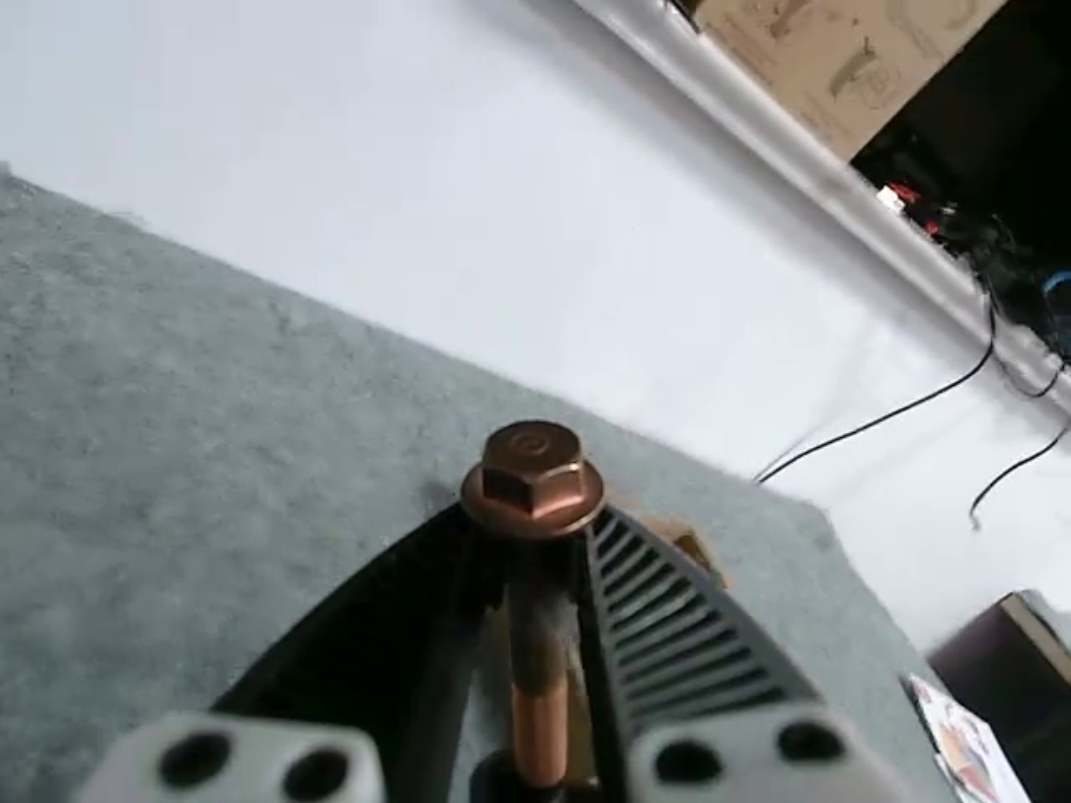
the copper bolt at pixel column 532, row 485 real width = 0.022 metres
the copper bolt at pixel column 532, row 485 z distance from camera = 0.113 metres
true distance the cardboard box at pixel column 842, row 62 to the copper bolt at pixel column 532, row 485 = 0.544 metres
